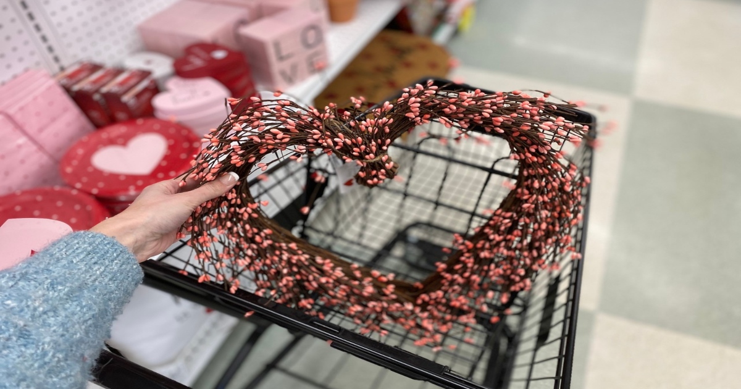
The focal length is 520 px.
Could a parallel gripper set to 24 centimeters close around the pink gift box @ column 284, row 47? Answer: yes
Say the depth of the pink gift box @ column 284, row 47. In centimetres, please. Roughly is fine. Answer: 96
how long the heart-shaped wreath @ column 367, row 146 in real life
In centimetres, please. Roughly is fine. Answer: 42
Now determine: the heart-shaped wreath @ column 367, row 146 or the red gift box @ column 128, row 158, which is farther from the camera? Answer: red gift box
